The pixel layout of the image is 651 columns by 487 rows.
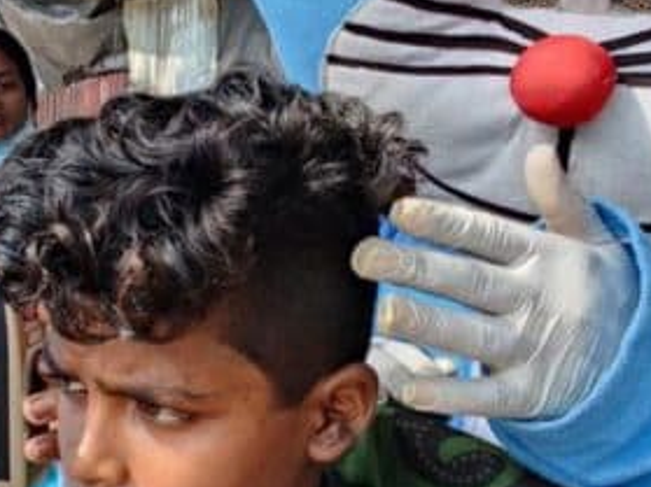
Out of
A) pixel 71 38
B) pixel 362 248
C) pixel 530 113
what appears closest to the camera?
pixel 362 248

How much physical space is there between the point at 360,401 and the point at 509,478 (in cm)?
13

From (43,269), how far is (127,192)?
9 centimetres

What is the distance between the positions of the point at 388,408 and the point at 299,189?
25 cm

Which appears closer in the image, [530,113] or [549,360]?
[549,360]

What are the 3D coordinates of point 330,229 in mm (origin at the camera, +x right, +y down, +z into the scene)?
(2, -11, 942)

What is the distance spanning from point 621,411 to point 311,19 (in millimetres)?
633

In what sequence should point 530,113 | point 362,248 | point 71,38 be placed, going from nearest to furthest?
point 362,248 → point 530,113 → point 71,38

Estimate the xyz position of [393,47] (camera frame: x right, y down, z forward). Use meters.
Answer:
(0.07, -0.21, 1.31)

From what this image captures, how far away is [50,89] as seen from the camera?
19.2 feet

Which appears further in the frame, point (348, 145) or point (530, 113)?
point (530, 113)

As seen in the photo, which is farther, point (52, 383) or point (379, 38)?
point (379, 38)

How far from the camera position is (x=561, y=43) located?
1215mm

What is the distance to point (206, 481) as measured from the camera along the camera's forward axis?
906 mm

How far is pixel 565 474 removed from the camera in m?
0.96

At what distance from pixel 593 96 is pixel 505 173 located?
128 mm

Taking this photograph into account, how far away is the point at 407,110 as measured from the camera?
1.31 metres

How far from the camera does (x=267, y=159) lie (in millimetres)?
907

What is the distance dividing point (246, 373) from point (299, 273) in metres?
0.09

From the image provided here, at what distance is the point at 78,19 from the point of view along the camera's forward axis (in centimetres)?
528

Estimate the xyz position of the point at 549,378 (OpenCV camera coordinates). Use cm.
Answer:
(16, 10, 89)

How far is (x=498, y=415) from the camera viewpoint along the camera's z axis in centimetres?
90

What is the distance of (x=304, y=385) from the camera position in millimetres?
945
